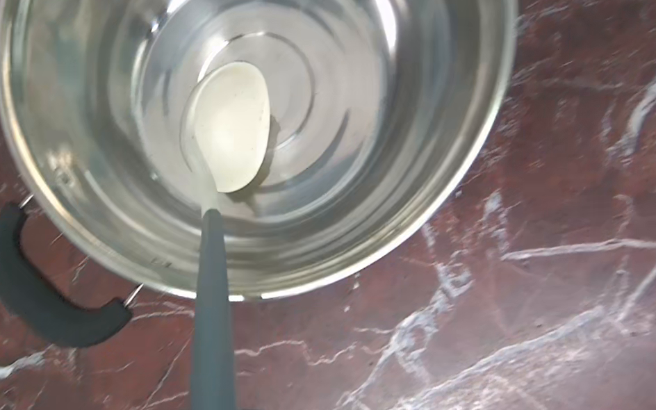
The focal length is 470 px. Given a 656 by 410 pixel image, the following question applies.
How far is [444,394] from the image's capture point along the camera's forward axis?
33.3 cm

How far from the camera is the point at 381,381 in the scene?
1.088ft

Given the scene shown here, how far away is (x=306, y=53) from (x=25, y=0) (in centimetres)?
19.2

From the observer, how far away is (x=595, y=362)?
0.340 meters

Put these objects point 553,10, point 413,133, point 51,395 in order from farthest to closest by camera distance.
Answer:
1. point 553,10
2. point 51,395
3. point 413,133

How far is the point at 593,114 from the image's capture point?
35.1cm

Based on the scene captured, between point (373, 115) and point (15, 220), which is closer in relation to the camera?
point (15, 220)

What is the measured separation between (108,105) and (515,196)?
27.4 cm

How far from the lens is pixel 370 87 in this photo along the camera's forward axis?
0.343 m

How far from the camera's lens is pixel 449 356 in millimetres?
335

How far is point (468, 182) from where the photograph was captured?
0.344 metres

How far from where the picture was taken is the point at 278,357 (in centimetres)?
32.9

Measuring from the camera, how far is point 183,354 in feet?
1.065

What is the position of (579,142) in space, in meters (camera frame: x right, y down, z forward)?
(0.155, -0.040, 0.350)

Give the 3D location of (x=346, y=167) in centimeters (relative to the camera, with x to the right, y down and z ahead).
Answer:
(1.0, -2.5, 33.7)

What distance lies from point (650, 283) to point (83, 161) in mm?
350

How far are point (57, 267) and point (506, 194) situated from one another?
321 millimetres

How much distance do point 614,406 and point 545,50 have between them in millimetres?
210

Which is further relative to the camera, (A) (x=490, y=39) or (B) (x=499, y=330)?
(B) (x=499, y=330)

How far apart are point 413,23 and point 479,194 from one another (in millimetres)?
115

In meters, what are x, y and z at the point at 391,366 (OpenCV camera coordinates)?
(0.036, 0.097, 0.333)

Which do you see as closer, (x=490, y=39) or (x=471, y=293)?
(x=490, y=39)

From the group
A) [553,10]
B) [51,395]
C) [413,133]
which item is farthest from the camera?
[553,10]
